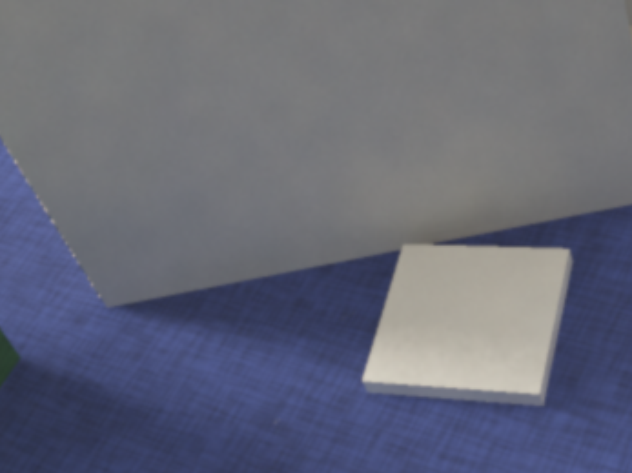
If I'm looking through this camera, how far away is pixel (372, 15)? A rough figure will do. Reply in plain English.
Along the camera's viewing axis, pixel (372, 15) is 58 centimeters out.
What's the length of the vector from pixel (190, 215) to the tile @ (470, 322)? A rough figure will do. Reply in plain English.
Going straight from pixel (190, 215) to the tile @ (470, 322) covers 14 centimeters.
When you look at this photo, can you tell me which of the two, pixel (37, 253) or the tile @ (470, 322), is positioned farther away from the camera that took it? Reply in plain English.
Looking at pixel (37, 253) and the tile @ (470, 322), the one further back is pixel (37, 253).
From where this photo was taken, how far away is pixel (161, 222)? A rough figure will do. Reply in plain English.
The camera's distance to pixel (161, 222) comes out to 68 centimeters.
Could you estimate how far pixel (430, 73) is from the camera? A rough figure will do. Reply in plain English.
The distance between the lens and pixel (430, 73) is 61 centimeters.
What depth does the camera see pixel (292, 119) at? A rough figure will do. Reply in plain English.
Looking through the camera, pixel (292, 119) is about 63 centimeters away.
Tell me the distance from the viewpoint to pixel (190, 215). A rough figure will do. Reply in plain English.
The image puts pixel (190, 215) at a depth of 67 centimeters.
